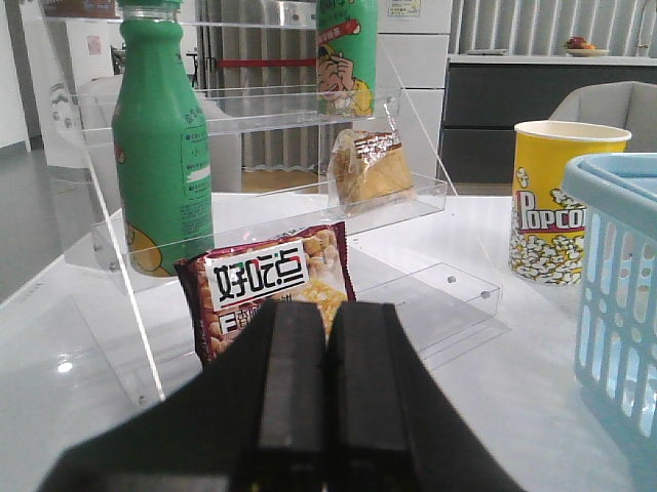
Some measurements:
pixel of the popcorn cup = (554, 200)
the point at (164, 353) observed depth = 18.1 in
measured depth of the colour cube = no colour cube visible
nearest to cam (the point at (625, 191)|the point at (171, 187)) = the point at (625, 191)
